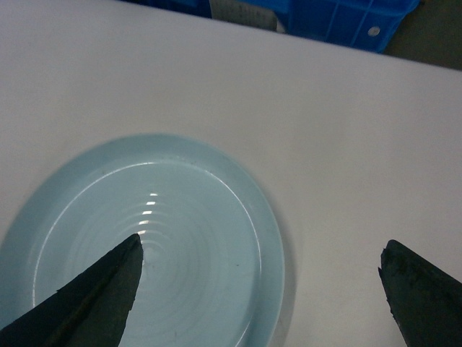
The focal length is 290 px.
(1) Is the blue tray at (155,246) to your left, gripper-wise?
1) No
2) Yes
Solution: 2)
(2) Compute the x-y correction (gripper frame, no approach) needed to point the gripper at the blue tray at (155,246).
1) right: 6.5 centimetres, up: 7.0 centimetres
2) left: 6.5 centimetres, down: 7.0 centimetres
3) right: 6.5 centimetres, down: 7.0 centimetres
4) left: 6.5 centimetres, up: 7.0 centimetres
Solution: 2)
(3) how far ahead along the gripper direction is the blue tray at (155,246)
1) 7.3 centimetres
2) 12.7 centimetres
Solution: 1)
